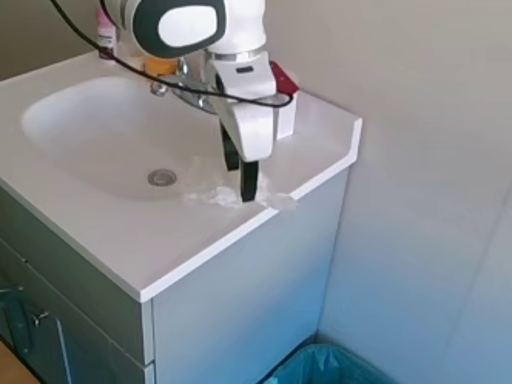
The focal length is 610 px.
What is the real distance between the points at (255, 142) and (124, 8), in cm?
22.1
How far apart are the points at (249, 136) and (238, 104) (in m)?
0.041
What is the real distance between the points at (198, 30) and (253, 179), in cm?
23.1
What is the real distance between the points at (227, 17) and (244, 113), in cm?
11.4
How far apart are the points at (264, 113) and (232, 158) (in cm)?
19.0
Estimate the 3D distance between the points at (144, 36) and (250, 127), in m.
0.165
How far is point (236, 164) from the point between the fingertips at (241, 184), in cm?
4.2
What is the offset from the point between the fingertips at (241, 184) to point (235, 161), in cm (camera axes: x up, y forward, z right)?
3.5, 2.5, -0.9
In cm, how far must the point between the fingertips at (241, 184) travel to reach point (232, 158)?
4.6
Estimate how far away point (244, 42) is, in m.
0.737
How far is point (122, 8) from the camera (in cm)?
70.5
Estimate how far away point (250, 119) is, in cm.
73.2
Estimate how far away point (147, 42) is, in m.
0.686
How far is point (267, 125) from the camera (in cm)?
74.0
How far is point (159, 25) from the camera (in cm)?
67.2
